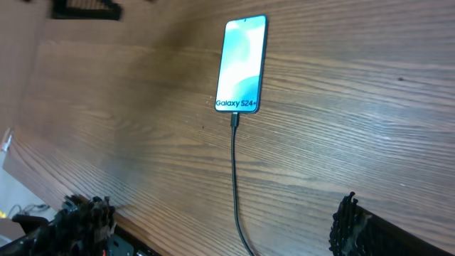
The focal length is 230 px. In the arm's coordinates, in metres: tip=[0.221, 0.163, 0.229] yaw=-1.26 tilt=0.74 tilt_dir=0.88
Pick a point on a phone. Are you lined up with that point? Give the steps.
Phone: at (237, 99)
Where the gripper would land if it went straight down: (306, 181)
Offset right in the image ≈ -0.097 m
Offset up in the image ≈ 0.124 m
Image right, in the arm's axes = (cos(yaw), sin(yaw)) = (cos(-1.26), sin(-1.26)) = (0.306, -0.952)
Image up, in the arm's axes = (-sin(yaw), cos(yaw)) = (0.952, 0.306)
Move = offset right × image right + offset up × image up = -0.097 × (0.306, -0.952) + 0.124 × (0.952, 0.306) = (0.088, 0.130) m
Target = tip + move = (0.221, 0.163) + (0.088, 0.130) = (0.309, 0.293) m
Length of the move = √(0.088² + 0.130²) = 0.157 m
Lined up (within 0.02 m)? 0.157 ≥ 0.02, so no
